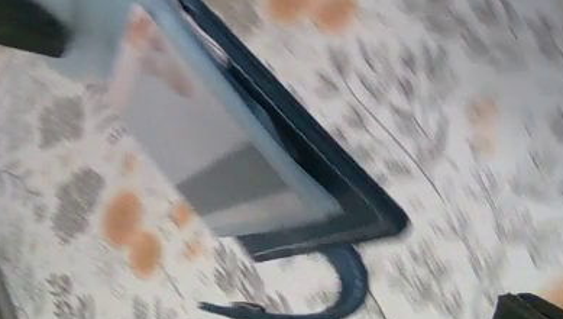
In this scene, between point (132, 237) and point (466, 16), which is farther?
point (132, 237)

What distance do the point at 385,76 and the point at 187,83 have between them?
9.60 inches

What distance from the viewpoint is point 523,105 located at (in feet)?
1.016

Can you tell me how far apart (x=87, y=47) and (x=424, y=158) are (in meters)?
0.213

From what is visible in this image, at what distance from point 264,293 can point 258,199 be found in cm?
22.5

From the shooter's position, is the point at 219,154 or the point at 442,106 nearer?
the point at 219,154

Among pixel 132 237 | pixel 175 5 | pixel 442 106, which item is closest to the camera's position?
pixel 175 5

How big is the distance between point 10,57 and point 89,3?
21.26 inches

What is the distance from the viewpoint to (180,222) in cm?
40.7

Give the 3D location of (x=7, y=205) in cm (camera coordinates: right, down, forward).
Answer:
(-24.3, 4.1, 52.8)

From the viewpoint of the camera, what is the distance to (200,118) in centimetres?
13.2

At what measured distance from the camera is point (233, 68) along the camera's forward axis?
0.119 m

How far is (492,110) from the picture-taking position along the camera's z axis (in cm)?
31.7

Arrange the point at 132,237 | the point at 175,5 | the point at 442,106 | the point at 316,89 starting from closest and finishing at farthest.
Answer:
the point at 175,5, the point at 442,106, the point at 316,89, the point at 132,237

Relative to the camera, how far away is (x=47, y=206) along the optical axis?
496 millimetres

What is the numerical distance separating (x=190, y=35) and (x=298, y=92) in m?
0.272

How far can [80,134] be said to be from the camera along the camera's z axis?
0.504 meters

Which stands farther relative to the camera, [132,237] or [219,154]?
[132,237]

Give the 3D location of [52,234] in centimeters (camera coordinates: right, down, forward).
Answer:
(-18.2, 5.9, 47.9)

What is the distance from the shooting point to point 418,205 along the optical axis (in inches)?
12.68

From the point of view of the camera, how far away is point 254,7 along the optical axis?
0.434 metres

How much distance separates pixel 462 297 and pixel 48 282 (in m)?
0.307

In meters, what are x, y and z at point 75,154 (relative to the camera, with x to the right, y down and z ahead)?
(-0.170, -0.004, 0.496)
